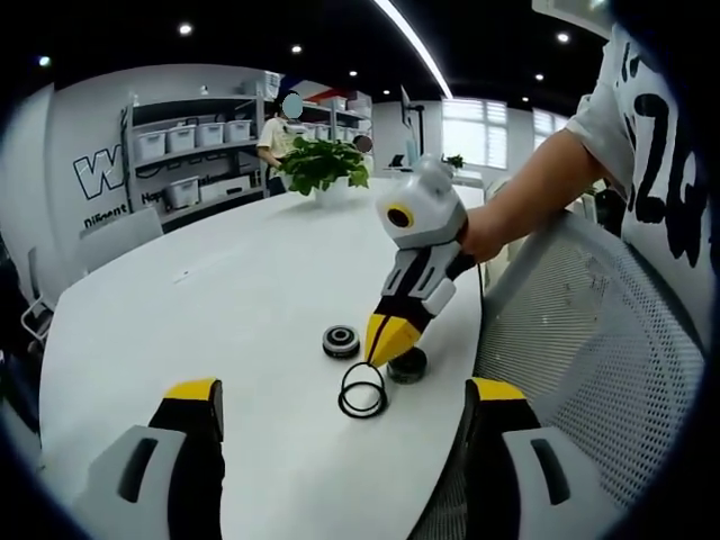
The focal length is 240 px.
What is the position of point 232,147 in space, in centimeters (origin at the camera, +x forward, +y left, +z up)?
(201.7, 129.4, 133.0)

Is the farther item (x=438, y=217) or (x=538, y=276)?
(x=538, y=276)

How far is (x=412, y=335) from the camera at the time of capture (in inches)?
7.62

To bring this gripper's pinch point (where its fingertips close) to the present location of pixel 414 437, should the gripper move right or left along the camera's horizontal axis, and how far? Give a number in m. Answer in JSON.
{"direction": "right", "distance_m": 0.049}

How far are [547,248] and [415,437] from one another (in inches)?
11.26

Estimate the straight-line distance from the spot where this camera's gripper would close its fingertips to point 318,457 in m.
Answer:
0.108

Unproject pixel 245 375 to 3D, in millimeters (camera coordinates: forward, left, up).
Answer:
(231, 123, -114)

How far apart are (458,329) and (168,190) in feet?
8.513

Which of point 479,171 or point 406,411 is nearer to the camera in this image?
point 406,411

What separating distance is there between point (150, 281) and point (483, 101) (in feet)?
19.932

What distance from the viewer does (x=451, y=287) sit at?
19.5 cm

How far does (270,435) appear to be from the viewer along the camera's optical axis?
0.556 ft

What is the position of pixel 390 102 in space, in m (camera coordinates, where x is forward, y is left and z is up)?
(4.404, -0.827, 3.929)

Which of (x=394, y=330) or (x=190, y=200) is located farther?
(x=190, y=200)

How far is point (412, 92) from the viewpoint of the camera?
4291 mm

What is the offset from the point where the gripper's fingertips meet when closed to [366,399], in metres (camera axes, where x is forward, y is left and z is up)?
(0.093, -0.007, -0.064)

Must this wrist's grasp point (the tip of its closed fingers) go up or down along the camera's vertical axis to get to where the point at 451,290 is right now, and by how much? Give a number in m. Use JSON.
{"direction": "up", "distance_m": 0.044}

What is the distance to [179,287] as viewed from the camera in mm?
409

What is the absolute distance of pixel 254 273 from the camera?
17.63 inches

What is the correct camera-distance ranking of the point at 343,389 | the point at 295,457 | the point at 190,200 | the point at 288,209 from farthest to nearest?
1. the point at 190,200
2. the point at 288,209
3. the point at 343,389
4. the point at 295,457

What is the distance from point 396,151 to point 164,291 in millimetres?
5373

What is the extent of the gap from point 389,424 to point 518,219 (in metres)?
0.266

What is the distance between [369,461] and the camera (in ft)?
0.494

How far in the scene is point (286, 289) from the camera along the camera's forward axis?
392mm

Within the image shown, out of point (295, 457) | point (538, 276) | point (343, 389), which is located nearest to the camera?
point (295, 457)

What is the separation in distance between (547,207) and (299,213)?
82.3 cm

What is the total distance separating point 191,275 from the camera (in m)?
0.457
